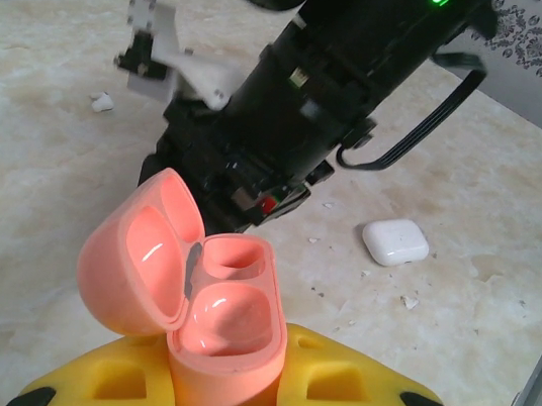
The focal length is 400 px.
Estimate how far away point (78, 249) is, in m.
0.312
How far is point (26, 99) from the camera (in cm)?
41.1
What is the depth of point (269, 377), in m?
0.065
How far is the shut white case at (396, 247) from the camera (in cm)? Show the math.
Actual size ≈ 4.3 cm
Opposite edges: (391, 219), (399, 263)
Size in pixels = √((399 − 391)² + (263 − 219)²) = 45 px
Depth = focal length × actual size ÷ size in pixels = 400 × 4.3 ÷ 45 = 38.2 cm
